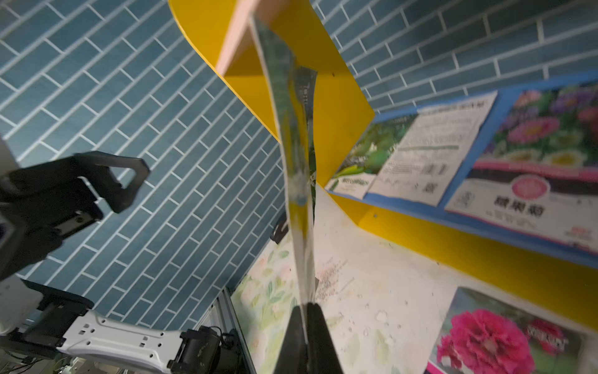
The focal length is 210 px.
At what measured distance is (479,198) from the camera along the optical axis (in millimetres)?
217

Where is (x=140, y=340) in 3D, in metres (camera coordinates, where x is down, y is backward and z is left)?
(0.263, -0.403, 0.311)

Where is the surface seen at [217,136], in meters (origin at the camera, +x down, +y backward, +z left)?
(-0.176, -0.699, 0.281)

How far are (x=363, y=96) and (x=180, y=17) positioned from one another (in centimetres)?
33.4

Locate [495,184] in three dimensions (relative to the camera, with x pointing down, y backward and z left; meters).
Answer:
(-0.009, -0.216, -0.199)

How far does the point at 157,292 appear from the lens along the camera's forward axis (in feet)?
2.20

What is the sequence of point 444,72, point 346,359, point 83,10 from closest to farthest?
1. point 346,359
2. point 444,72
3. point 83,10

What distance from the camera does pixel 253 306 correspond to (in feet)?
1.96

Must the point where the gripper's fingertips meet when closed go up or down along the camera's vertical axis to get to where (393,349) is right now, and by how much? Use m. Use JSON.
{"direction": "down", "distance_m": 0.169}

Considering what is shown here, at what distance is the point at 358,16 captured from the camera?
49.9cm

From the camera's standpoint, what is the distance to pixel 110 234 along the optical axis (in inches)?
23.43

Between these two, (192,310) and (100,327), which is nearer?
(100,327)

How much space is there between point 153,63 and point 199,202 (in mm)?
394

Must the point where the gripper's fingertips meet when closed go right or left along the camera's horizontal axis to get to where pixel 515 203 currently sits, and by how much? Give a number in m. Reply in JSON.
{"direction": "right", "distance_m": 0.198}

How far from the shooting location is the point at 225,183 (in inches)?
28.77

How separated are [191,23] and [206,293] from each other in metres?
0.74

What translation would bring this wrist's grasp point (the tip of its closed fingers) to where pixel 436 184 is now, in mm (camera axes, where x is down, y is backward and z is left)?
(-61, -167, -167)

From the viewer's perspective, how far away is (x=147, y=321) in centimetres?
66.8

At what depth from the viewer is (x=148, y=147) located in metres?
0.61

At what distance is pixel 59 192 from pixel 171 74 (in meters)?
0.54

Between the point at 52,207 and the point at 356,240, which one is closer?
the point at 52,207

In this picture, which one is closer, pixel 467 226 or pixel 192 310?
pixel 467 226

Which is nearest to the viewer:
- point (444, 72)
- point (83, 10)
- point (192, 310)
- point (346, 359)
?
point (346, 359)

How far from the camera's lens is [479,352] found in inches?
10.05

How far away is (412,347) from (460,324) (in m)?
0.07

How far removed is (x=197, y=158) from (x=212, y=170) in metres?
0.06

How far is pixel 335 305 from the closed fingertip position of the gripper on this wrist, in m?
0.37
